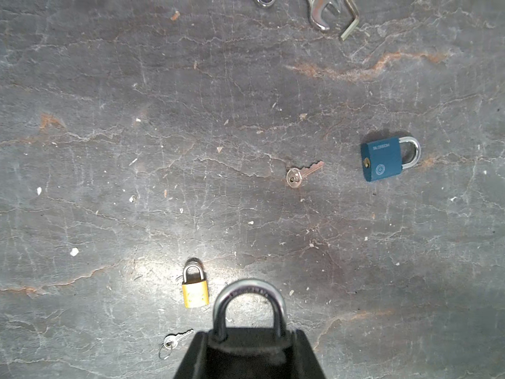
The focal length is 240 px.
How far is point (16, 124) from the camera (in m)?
0.208
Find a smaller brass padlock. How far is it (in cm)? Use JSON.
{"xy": [196, 298], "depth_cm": 24.5}
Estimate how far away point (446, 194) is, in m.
0.278
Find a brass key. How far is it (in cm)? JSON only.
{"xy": [297, 175], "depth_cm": 24.6}
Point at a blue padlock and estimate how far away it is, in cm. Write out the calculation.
Position in the image: (381, 159)
Opposite edges: (362, 163), (421, 151)
Size in the image = √((421 − 362)² + (163 − 151)²) = 60 px
Physical size ≈ 6.6 cm
Depth = focal length × physical size ÷ size in the image = 240 × 6.6 ÷ 60 = 26.4 cm
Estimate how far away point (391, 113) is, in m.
0.253
